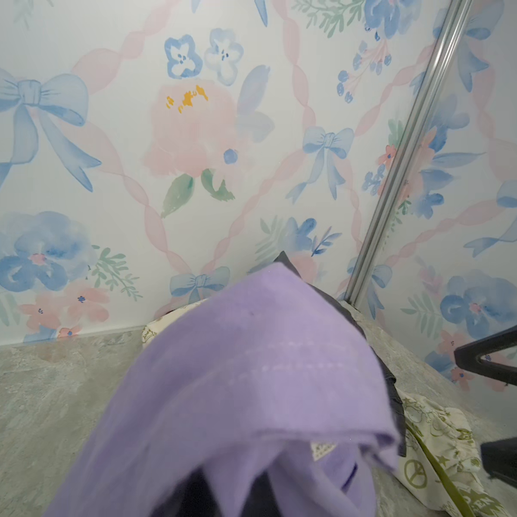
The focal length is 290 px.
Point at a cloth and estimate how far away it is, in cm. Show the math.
Position in the image: (439, 480)
Endpoints: (398, 479), (476, 445)
Apparent size = √((476 - 398)² + (479 - 445)²) = 85 px
True size ≈ 11.9 cm
Depth = focal length · true size / apparent size = 290 · 11.9 / 85 = 40.6 cm
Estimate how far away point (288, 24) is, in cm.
50.9
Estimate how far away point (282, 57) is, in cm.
52.7
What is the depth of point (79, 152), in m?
0.449
